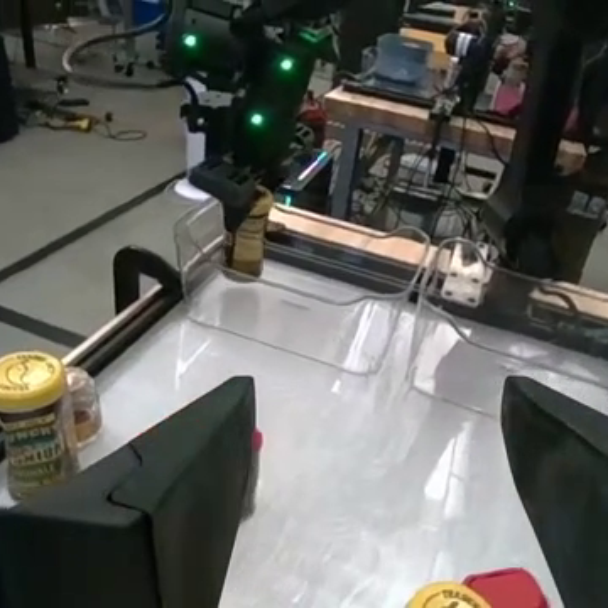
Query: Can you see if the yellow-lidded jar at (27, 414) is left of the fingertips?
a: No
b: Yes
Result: b
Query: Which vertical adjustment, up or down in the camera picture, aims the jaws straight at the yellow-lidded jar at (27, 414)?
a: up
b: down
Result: b
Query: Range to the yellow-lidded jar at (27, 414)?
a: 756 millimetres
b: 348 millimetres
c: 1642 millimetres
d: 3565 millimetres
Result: b
